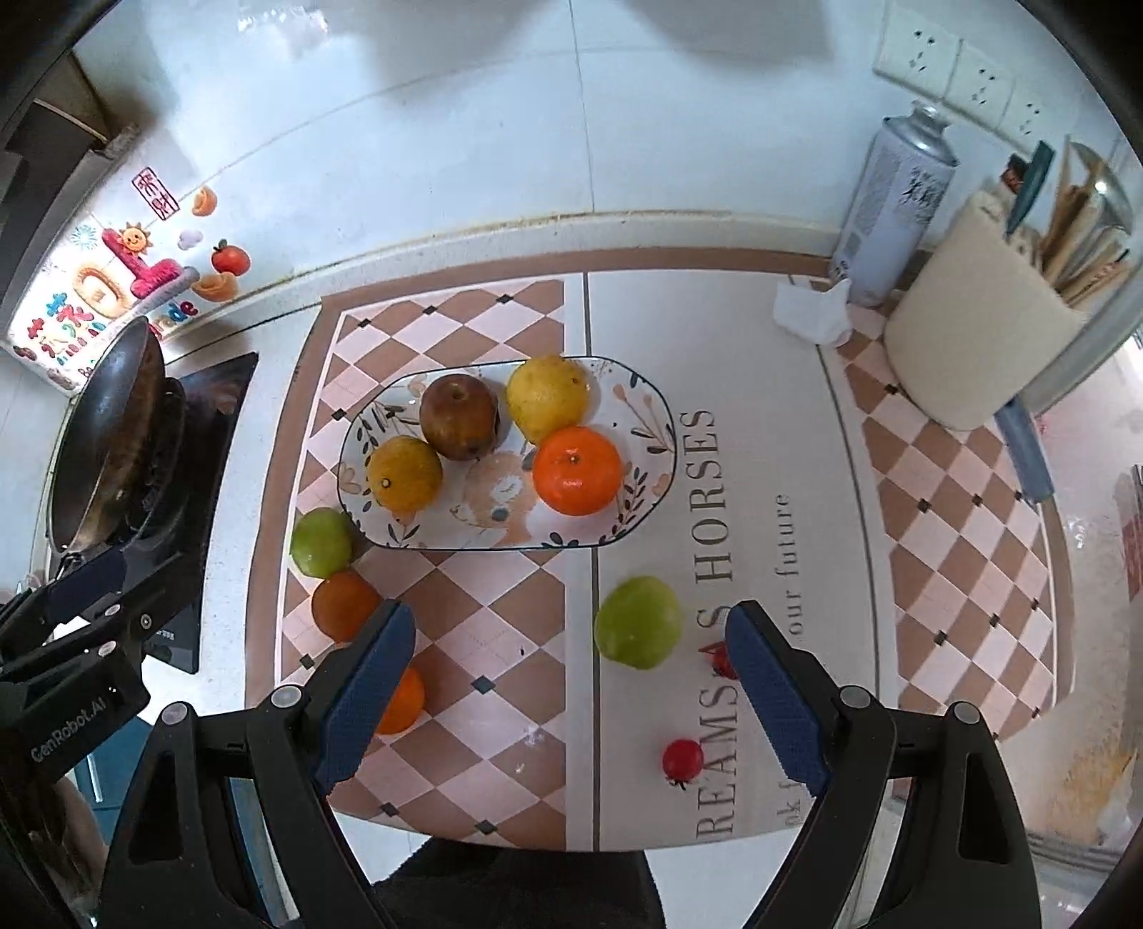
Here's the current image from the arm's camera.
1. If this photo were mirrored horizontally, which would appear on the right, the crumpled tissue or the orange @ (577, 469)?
the orange
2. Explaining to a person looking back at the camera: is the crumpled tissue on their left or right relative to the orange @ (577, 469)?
left
